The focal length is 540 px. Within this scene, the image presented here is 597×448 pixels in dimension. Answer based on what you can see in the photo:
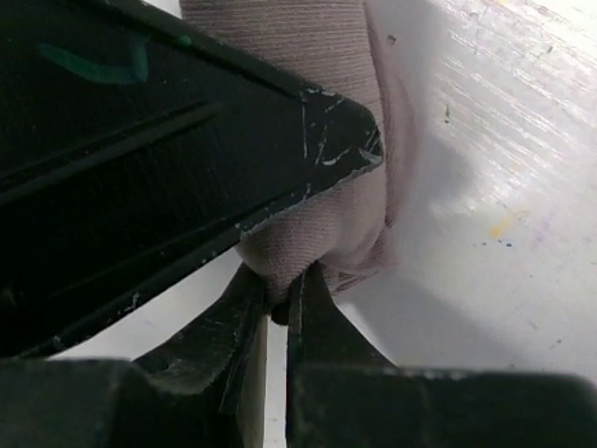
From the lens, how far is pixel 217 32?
0.374 feet

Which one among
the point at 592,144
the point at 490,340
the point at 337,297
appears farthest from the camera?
the point at 337,297

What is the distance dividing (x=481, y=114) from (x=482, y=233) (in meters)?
0.030

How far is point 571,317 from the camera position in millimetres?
126

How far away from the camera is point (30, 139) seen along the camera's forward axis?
82 millimetres

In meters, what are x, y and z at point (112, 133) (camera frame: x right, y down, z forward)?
(-0.030, -0.015, 0.087)

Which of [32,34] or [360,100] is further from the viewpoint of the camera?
[360,100]

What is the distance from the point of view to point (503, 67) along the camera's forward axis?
126mm

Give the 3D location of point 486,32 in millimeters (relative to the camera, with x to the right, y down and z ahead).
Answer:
(45, -46, 127)

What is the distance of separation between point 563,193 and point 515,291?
27 mm

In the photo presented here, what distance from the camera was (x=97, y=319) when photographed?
87 mm

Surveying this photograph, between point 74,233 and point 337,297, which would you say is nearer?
point 74,233

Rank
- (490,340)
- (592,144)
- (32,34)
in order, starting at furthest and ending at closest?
(490,340)
(592,144)
(32,34)

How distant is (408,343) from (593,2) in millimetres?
96

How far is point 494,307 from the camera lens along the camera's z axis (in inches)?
5.38

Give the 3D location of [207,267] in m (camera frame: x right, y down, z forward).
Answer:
(-0.033, 0.016, 0.195)

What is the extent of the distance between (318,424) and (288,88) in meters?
0.077

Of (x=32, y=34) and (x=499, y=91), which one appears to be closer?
(x=32, y=34)

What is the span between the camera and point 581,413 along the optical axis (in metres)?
0.032

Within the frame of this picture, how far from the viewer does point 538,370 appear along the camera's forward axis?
0.133 meters

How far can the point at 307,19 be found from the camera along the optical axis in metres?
0.115
